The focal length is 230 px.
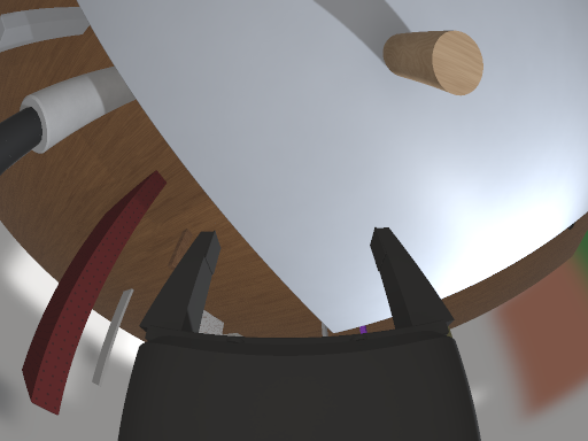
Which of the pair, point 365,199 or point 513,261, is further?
point 513,261

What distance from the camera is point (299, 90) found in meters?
0.187

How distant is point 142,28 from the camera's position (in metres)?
0.130

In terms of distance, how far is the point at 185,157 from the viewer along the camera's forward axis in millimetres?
227

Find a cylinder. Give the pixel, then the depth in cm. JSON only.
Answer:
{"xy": [436, 60], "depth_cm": 9.6}

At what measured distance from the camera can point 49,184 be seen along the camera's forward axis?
1.169 metres

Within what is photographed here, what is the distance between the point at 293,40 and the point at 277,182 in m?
0.148

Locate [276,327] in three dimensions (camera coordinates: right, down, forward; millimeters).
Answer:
(-214, 1293, 2572)

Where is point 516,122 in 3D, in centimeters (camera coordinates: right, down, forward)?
(29.5, -13.0, 18.4)

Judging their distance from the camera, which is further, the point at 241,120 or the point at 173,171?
the point at 173,171

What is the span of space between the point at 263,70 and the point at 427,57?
13.6 centimetres

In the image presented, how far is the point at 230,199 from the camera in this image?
26.5cm

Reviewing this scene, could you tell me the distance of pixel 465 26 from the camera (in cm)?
12.6

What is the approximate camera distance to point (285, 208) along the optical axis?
0.275 meters

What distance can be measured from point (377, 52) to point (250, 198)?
0.206 m

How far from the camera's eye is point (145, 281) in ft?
6.505

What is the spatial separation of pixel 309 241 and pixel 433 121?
21.8cm

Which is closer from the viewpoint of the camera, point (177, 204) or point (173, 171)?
point (173, 171)
